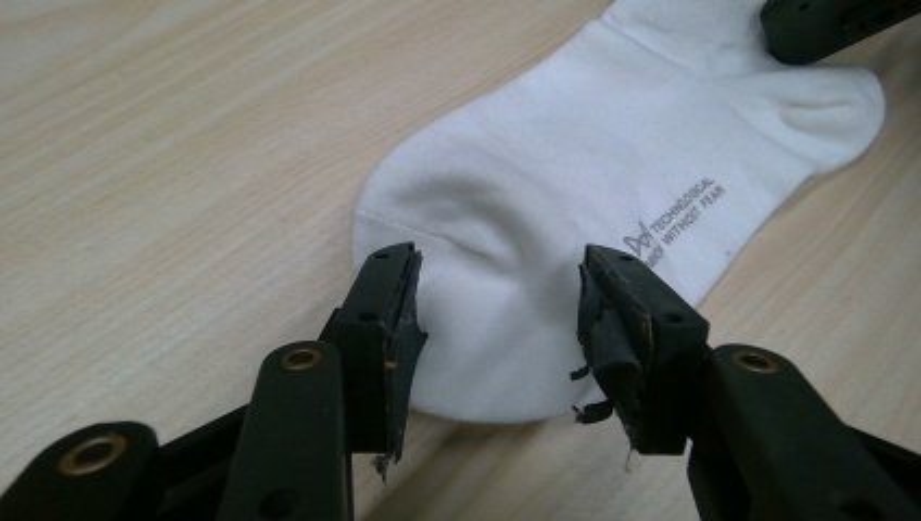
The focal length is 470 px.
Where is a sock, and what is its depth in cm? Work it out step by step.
Position in the image: (644, 146)
Edges: (499, 89), (698, 299)
Size in the image = √((698 - 499)² + (299 - 89)²) = 289 px
Real size ≈ 8.3 cm
Depth = focal length · real size / size in the image = 470 · 8.3 / 289 = 13.5 cm
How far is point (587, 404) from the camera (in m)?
0.098
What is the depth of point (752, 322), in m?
0.129
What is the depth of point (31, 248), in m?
0.112
